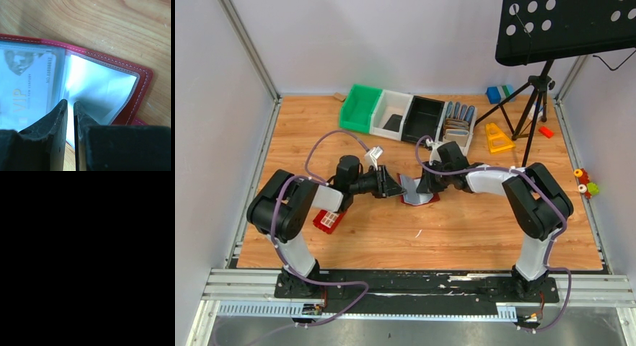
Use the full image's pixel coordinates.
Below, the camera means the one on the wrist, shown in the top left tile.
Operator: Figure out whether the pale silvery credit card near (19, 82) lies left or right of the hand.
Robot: From what I can see, left.
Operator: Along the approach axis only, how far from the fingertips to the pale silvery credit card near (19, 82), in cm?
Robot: 0.7 cm from the fingertips.
